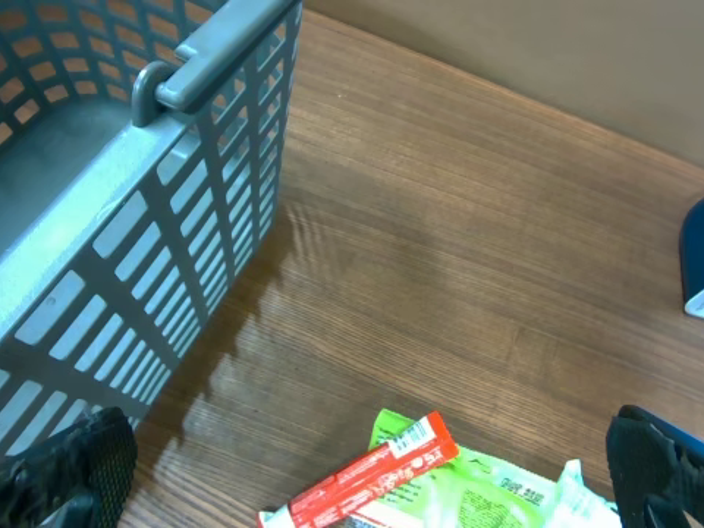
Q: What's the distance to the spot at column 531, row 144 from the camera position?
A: 0.521 m.
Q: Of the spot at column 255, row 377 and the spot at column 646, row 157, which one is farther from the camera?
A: The spot at column 646, row 157.
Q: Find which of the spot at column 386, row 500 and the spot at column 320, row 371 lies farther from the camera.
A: The spot at column 320, row 371.
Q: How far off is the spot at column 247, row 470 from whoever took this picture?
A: 0.358 m.
